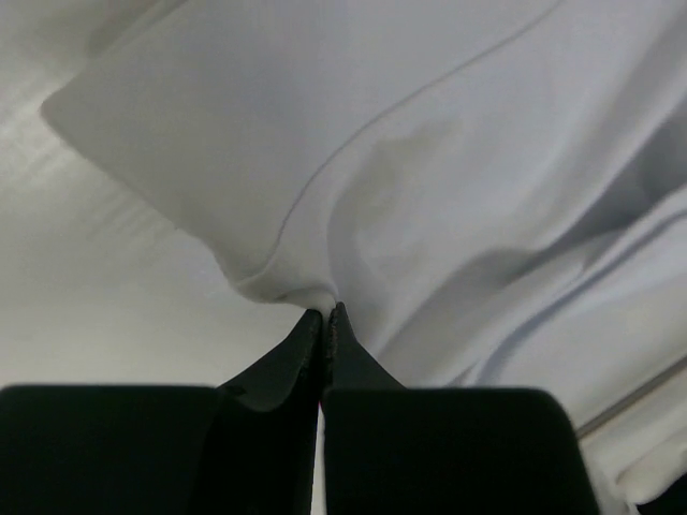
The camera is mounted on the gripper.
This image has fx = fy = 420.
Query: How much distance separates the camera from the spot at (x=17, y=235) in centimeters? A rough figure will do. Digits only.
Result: 14
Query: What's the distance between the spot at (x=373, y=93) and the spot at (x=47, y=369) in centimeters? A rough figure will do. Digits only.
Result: 17
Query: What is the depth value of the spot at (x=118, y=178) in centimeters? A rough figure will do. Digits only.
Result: 14
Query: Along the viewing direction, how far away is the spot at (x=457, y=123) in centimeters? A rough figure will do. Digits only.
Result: 17
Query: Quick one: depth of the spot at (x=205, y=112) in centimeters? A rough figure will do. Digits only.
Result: 14
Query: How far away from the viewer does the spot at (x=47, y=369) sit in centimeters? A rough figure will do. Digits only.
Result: 17
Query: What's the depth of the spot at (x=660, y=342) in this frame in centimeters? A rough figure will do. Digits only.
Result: 37
